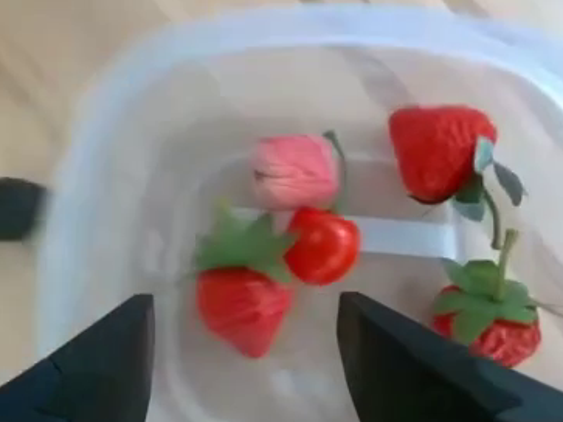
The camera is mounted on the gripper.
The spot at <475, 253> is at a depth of 8 in.
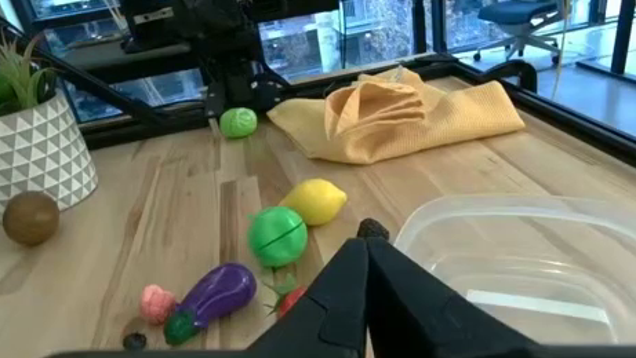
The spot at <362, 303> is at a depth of 3 in.
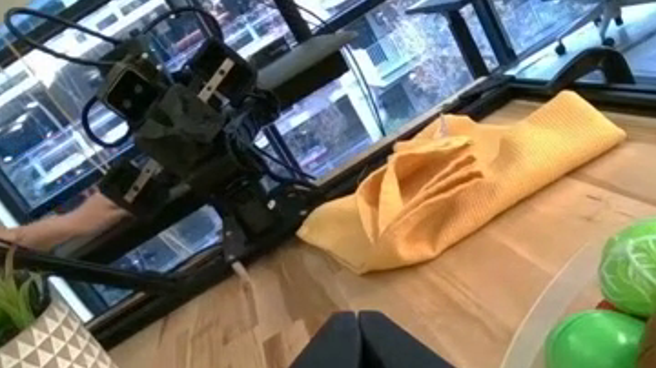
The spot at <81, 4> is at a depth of 145 in.
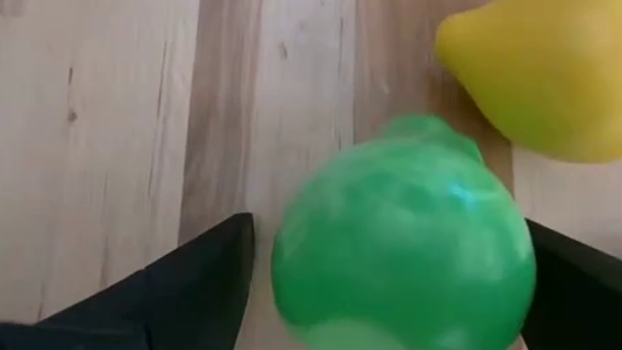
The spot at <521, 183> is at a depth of 5 in.
